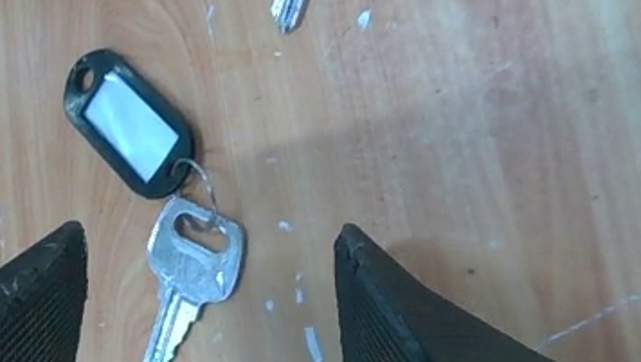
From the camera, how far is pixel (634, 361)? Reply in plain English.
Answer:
Pixel (634, 361) appears at a camera distance of 14.1 centimetres.
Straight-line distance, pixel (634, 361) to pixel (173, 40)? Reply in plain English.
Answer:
From pixel (634, 361) to pixel (173, 40) it is 12.0 centimetres.
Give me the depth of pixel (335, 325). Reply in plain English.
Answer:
The distance from the camera to pixel (335, 325) is 16.6 centimetres.
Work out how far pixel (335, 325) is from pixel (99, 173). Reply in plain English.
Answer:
Measured in 3D, the distance from pixel (335, 325) to pixel (99, 173) is 7.5 centimetres.
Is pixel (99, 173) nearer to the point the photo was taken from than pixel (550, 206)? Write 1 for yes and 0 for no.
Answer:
0
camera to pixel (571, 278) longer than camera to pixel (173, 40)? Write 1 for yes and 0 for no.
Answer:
0
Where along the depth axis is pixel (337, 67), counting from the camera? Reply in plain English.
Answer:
Pixel (337, 67) has a depth from the camera of 16.7 centimetres.
